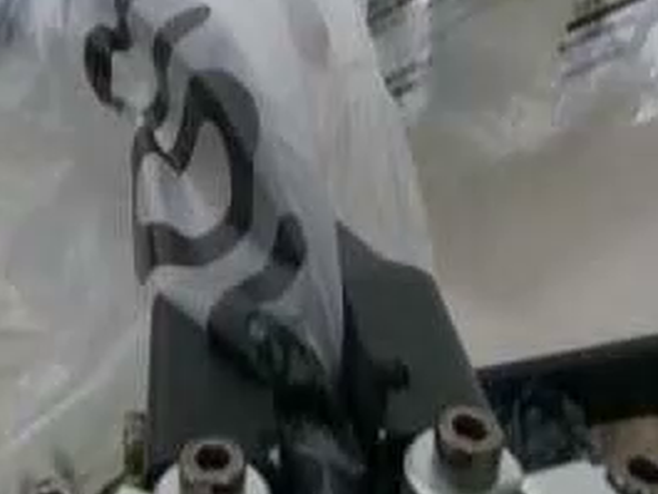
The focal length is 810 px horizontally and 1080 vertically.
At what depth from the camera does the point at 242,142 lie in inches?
4.52

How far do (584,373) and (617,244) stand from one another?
0.267ft

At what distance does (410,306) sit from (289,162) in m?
0.024

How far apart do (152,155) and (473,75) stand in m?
0.344

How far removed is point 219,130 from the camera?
116 millimetres

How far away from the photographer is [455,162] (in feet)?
1.490

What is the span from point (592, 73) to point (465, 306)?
0.555ft

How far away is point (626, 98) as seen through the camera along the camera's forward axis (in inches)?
17.81

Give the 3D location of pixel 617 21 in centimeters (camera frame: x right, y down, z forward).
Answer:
(14.4, -8.6, 44.1)

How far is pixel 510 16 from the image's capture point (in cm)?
43.8

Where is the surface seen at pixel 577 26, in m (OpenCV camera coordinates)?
(0.125, -0.085, 0.442)

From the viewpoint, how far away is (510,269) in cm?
56.3

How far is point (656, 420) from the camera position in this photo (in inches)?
23.21

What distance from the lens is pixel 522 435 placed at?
580mm

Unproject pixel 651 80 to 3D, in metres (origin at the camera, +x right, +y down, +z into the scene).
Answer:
(0.163, -0.064, 0.448)

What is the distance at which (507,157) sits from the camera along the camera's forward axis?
45.9cm
